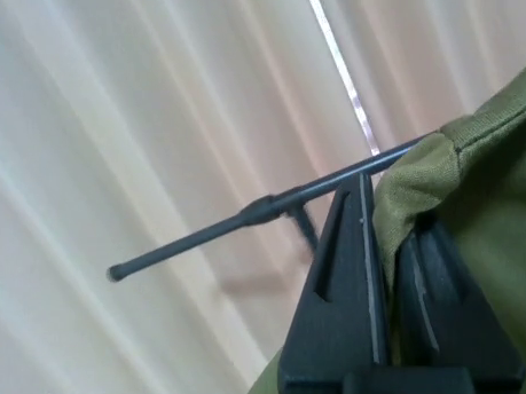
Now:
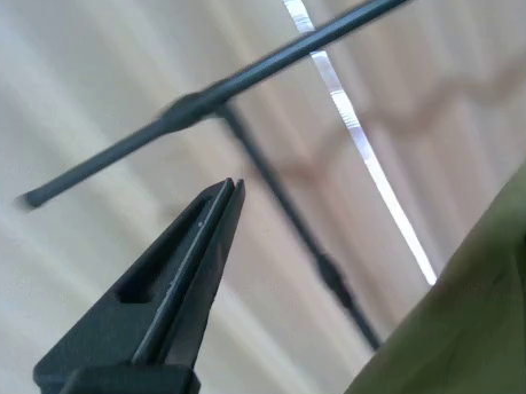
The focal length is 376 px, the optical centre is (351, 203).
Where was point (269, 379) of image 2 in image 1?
out of view
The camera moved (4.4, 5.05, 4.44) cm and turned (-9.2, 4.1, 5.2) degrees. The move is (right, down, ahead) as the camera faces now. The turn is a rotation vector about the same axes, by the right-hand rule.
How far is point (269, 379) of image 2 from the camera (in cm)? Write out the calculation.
Match in image 1: out of view, so can't triangulate
Estimated depth ~ 88.0 cm
